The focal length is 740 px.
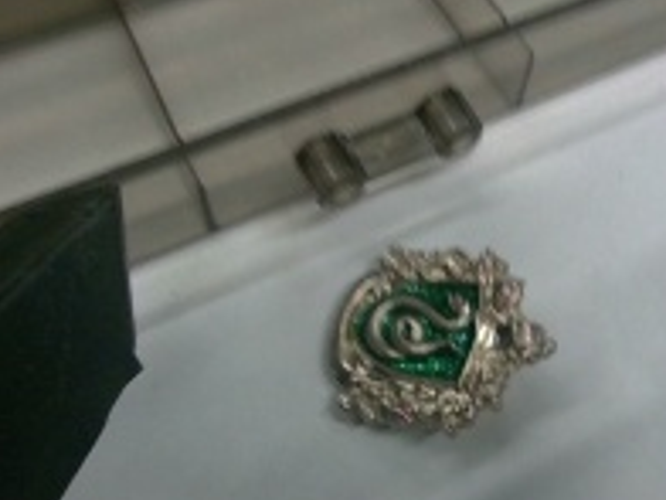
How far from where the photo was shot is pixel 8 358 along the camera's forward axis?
0.072 m

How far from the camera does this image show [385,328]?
13.3 cm

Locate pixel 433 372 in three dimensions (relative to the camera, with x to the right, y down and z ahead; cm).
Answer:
(1.7, 2.1, 12.6)

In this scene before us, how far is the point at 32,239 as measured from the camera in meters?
0.082

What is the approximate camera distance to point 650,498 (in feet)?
0.409

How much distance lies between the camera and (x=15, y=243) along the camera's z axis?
0.270 ft

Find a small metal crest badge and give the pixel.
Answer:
(436, 338)

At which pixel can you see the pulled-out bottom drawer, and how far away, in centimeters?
(225, 59), 17.4 centimeters

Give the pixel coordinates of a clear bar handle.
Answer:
[389,144]

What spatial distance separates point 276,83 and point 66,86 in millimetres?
48

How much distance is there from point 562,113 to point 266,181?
7.1cm

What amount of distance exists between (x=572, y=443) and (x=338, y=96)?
0.242 ft

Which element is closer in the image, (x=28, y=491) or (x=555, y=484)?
(x=28, y=491)

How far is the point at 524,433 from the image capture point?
0.130 m

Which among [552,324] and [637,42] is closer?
[552,324]

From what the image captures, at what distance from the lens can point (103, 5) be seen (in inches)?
7.16

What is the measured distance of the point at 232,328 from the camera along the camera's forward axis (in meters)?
0.142

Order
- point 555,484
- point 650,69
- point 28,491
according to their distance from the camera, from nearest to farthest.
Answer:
point 28,491
point 555,484
point 650,69

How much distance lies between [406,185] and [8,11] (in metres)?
0.107

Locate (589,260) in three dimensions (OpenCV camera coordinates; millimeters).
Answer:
(52, 2, 146)
